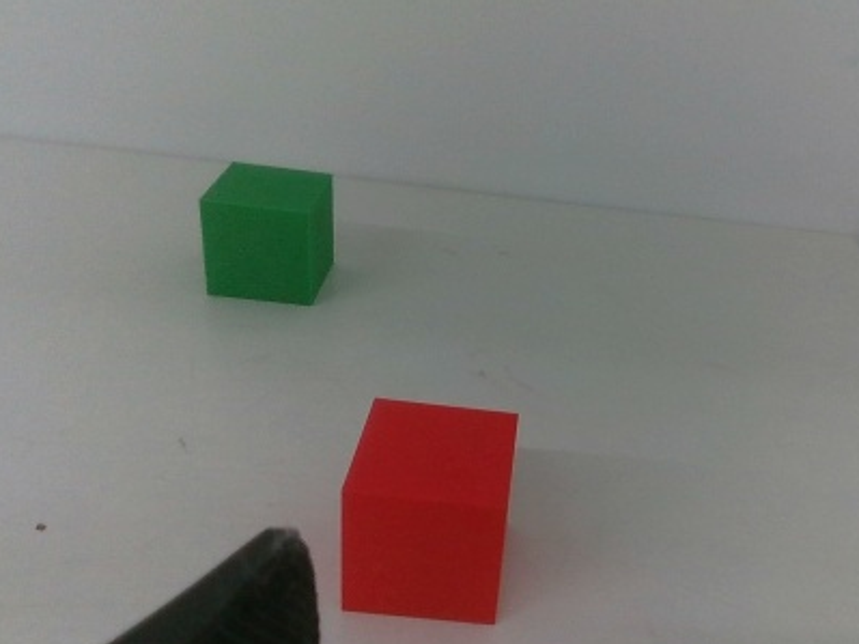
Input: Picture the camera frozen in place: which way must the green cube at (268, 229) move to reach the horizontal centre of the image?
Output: right
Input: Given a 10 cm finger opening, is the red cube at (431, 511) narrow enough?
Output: yes
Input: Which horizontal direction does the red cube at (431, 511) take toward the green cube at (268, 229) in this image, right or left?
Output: left
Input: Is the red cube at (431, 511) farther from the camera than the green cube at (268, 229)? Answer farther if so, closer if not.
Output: closer
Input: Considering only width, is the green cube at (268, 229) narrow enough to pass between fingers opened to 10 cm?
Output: yes
